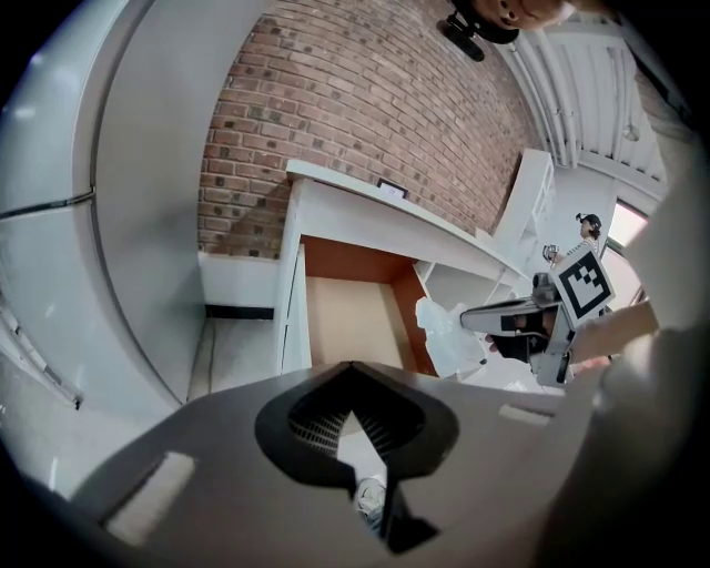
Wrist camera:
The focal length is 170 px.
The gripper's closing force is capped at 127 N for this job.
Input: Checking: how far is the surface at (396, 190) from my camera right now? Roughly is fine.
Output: 712 millimetres
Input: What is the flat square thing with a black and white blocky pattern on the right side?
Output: It is a printed visual marker, like the tags cameras use for tracking.
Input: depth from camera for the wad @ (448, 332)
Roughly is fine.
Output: 190 millimetres
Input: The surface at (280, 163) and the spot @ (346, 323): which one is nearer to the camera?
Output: the spot @ (346, 323)
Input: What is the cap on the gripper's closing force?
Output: 127 N
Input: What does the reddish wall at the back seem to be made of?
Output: Brick, or a brick-look covering
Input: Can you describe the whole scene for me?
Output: A wide fisheye view shows a room with a reddish brick wall and a white cabinet whose wooden-looking compartment is open. On the right, a gripper-like device with a black and white marker is near a crumpled whitish item. Tall pale grey panels stand on the left, and part of a person shows at the top.
